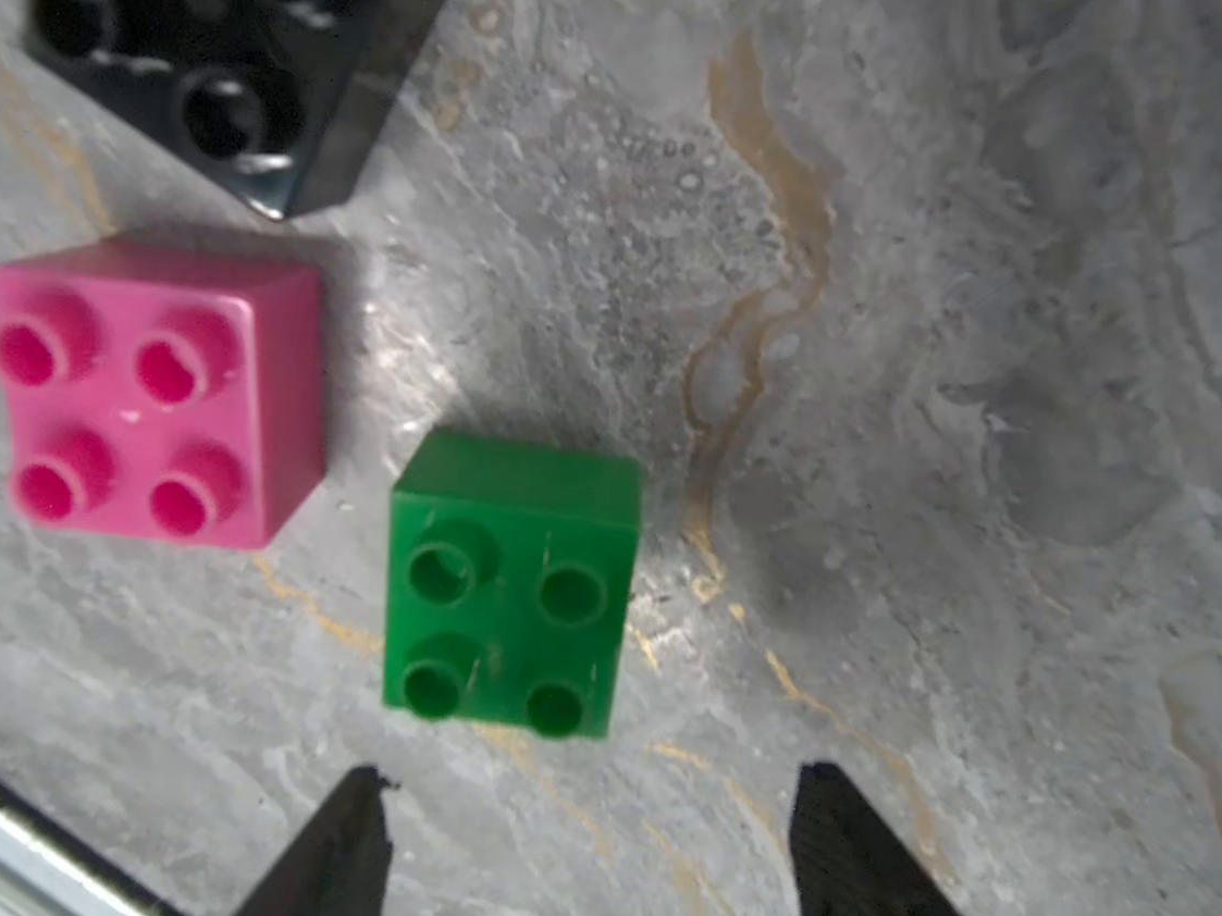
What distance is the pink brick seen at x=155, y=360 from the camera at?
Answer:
8.7 cm
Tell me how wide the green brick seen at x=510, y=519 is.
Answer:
3.0 cm
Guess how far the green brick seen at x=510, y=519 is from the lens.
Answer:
9.0 cm
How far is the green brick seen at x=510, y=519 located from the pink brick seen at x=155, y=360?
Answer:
4.5 cm
